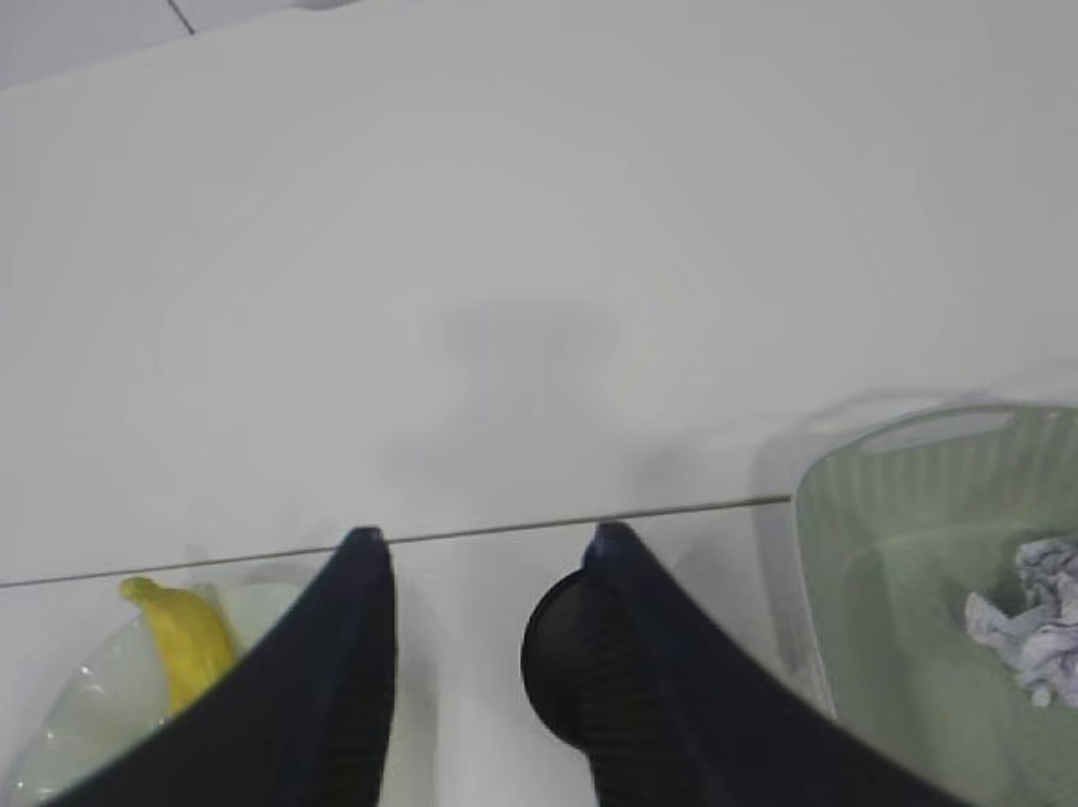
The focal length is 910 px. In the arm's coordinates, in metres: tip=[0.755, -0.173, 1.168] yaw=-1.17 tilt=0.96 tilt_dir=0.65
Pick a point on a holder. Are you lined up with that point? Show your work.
Holder: at (556, 656)
Going straight down, the gripper lands at: (733, 761)
Gap right in the image ≈ -0.072 m
Gap up in the image ≈ 0.046 m
Image right, in the arm's axes = (cos(yaw), sin(yaw)) = (cos(-1.17), sin(-1.17)) = (0.390, -0.921)
Image up, in the arm's axes = (-sin(yaw), cos(yaw)) = (0.921, 0.390)
Move = gap right * image right + gap up * image up = -0.072 * (0.390, -0.921) + 0.046 * (0.921, 0.390) = (0.014, 0.084) m
New position = tip + move = (0.755, -0.173) + (0.014, 0.084) = (0.769, -0.089) m
Distance to move = sqrt(0.014^2 + 0.084^2) = 0.085 m
Lined up (within 0.02 m)? 0.085 >= 0.02, so no
